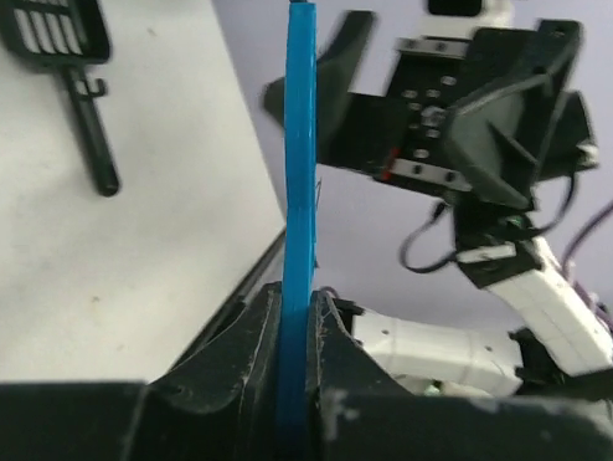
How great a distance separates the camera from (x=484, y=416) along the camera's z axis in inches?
1.33

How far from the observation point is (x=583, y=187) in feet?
2.374

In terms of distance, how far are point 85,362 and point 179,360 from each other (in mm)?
122

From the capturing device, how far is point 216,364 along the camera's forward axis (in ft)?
0.285

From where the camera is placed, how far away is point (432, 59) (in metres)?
0.301

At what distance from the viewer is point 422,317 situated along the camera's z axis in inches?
35.35

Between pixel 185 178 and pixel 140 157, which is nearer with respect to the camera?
pixel 140 157

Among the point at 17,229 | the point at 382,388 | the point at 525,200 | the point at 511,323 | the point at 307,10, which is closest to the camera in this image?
the point at 382,388

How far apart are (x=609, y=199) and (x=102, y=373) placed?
72.2cm

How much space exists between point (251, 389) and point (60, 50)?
1.437ft

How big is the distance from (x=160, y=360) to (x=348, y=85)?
1.065 feet

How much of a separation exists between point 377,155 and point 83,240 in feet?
0.871

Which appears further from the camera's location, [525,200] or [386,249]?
[386,249]

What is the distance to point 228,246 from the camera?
0.634 m

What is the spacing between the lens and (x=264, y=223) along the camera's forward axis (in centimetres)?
74.5

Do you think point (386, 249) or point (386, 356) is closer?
point (386, 356)

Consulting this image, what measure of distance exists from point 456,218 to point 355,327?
20.7 centimetres

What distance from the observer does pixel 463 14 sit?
0.302 metres

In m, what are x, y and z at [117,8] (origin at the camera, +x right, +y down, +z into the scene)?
(-0.195, -0.228, 0.506)

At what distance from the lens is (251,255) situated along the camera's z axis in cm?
68.5

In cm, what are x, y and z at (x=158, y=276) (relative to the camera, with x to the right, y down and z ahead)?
(-15.0, 4.7, 49.4)

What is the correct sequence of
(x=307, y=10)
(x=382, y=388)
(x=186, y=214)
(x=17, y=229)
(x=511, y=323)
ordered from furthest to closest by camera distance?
1. (x=511, y=323)
2. (x=186, y=214)
3. (x=17, y=229)
4. (x=307, y=10)
5. (x=382, y=388)

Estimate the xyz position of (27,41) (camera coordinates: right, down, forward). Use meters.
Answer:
(-0.223, -0.151, 0.393)
